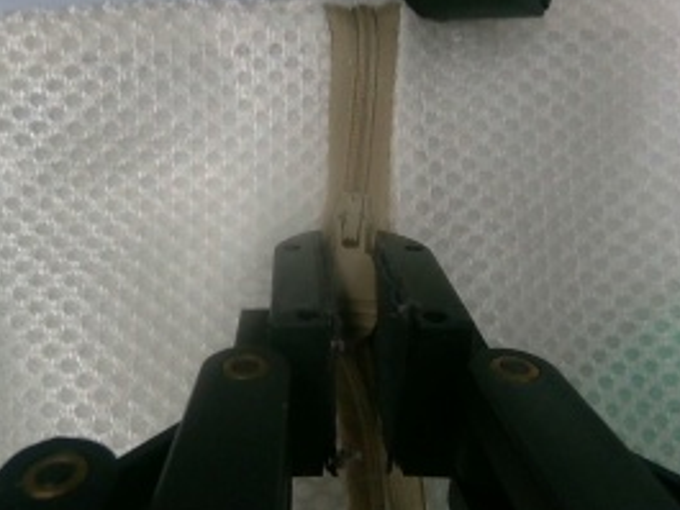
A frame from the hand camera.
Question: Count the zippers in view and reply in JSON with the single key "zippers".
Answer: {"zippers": 1}

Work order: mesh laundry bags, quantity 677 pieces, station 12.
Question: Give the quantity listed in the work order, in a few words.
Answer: 677 pieces

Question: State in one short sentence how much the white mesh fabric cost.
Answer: I can't tell the fabric's cost from a photo.

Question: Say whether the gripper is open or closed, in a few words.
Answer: Nearly closed, with a narrow gap

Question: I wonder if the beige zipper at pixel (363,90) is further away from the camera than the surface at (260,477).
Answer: yes

